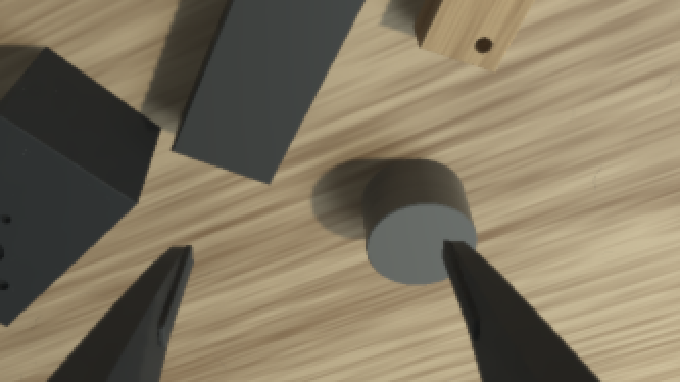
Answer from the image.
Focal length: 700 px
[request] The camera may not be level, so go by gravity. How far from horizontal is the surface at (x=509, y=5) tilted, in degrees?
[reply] 0
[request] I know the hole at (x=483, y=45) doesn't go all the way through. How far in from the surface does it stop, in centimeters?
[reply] 1.0
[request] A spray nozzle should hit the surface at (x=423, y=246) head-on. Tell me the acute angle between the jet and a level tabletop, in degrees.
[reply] 90
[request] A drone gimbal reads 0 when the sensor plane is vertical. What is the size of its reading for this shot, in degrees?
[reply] 51
